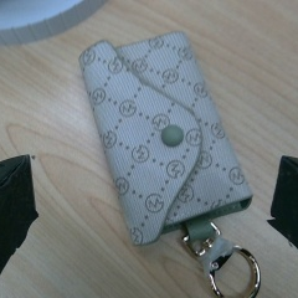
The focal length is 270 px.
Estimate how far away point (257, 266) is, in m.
0.137
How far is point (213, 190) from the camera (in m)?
0.130
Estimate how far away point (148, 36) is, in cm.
17.3
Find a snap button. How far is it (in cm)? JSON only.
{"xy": [173, 135], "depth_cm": 12.9}
